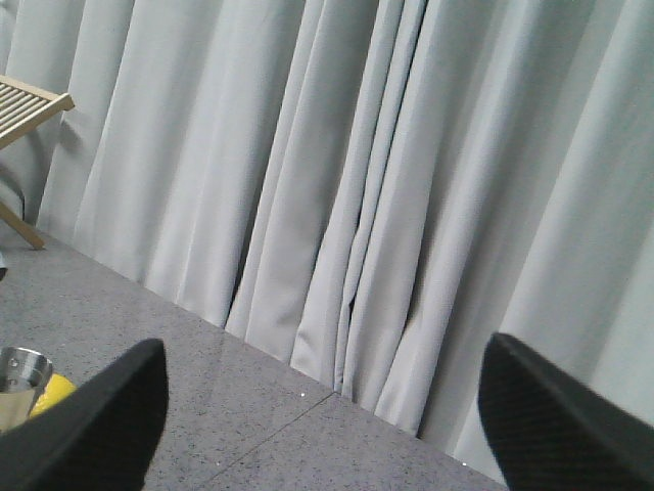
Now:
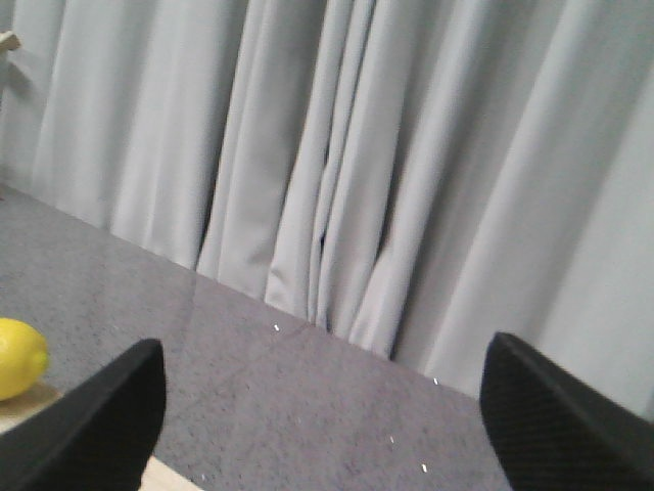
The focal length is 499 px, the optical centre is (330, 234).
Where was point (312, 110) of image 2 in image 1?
[346, 178]
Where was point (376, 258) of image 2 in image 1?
[405, 326]
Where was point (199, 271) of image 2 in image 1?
[228, 330]
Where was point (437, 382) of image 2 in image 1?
[467, 465]
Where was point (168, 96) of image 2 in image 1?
[208, 159]
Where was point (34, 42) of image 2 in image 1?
[87, 103]
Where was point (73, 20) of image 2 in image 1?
[124, 86]
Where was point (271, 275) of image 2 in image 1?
[298, 338]
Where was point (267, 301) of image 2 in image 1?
[293, 365]
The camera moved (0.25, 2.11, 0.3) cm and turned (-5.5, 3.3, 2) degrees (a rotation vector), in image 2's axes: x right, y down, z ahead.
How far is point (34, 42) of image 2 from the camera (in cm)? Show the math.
Match in image 1: (87, 103)
Lens distortion: small
Without the rotation = (87, 103) rotated by (5.5, -3.3, -2) degrees = (37, 55)
Shift in y = 55 - 42 = 13 px
Pixels from centre = 55 - 234 = -179 px
Depth = (focal length × move down - pixels from centre × move ahead) / shift = (499 × 2.11 - (-179) × 0.3) / 13 = (1052.89 - (-53.7)) / 13 = 1106.59 / 13 = 85.1 cm
